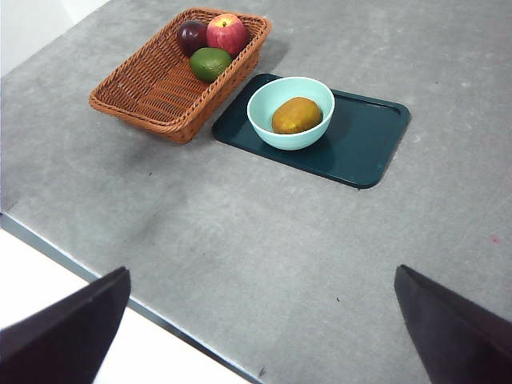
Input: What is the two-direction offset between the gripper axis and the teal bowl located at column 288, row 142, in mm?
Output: right 34 mm, then down 41 mm
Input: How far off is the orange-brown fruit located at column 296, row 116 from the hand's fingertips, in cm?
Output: approximately 40.0 cm
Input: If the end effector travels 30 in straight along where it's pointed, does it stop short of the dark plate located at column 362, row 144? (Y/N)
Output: N
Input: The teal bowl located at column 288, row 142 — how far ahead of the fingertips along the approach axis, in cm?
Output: approximately 36.7 cm
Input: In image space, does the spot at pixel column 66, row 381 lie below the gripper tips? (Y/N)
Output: Y
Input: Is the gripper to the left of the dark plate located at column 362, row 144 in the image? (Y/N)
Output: Y
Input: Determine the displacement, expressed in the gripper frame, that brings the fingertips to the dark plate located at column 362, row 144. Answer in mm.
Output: right 139 mm, then down 50 mm, then forward 391 mm
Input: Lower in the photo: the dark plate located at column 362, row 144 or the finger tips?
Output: the finger tips
